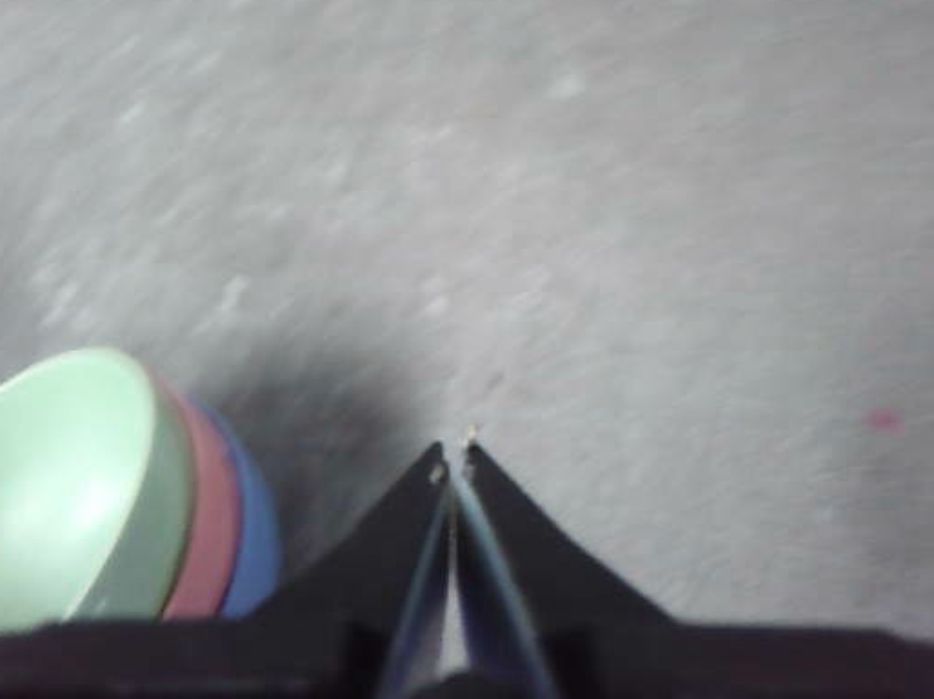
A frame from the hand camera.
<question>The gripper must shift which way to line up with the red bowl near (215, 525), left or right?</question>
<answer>Left.</answer>
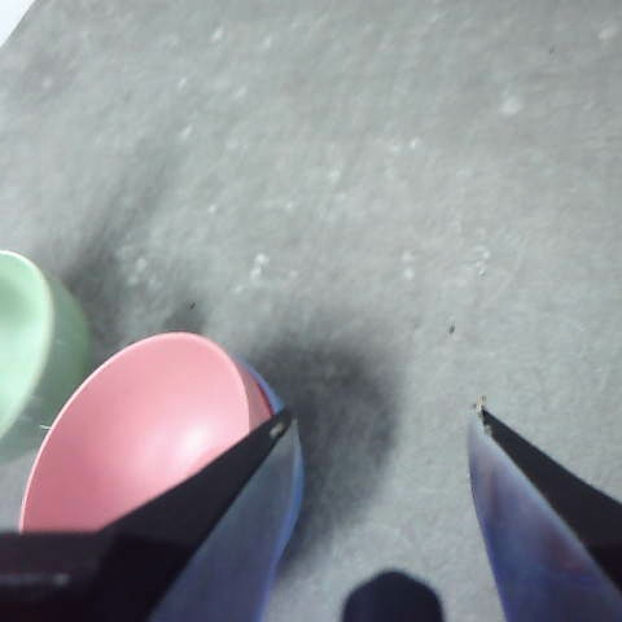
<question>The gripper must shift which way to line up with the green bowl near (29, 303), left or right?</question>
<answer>Left.</answer>
